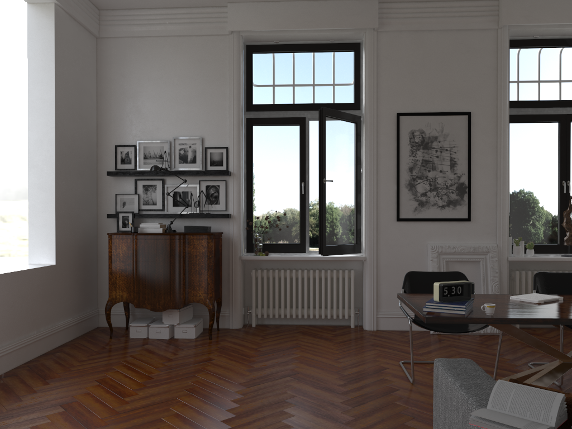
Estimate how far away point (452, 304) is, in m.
3.304
